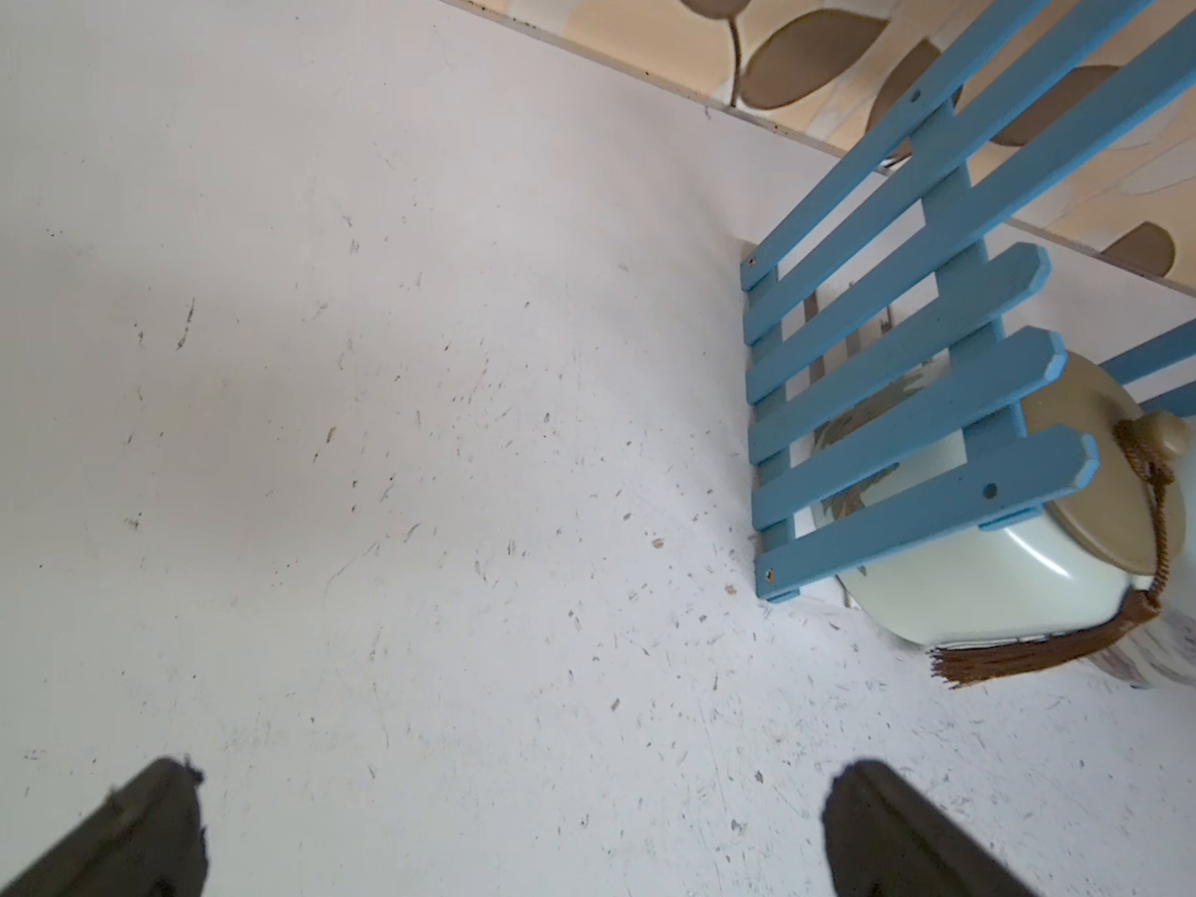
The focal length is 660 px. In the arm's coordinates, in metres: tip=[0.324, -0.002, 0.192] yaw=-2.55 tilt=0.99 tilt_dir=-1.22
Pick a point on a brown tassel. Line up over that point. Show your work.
Brown tassel: pixel (969, 666)
Going straight down, the gripper lands at: (354, 787)
Offset right in the image ≈ 0.298 m
Offset up in the image ≈ 0.052 m
Image right, in the arm's axes = (cos(yaw), sin(yaw)) = (cos(-2.55), sin(-2.55)) = (-0.830, -0.558)
Image up, in the arm's axes = (-sin(yaw), cos(yaw)) = (0.558, -0.830)
Move = offset right · image right + offset up · image up = 0.298 · (-0.830, -0.558) + 0.052 · (0.558, -0.830) = (-0.218, -0.209) m
New position = tip + move = (0.324, -0.002) + (-0.218, -0.209) = (0.106, -0.211) m
Length of the move = √((-0.218)² + (-0.209)²) = 0.302 m
Already lined up (within 0.02 m)? 0.302 ≥ 0.02, so no
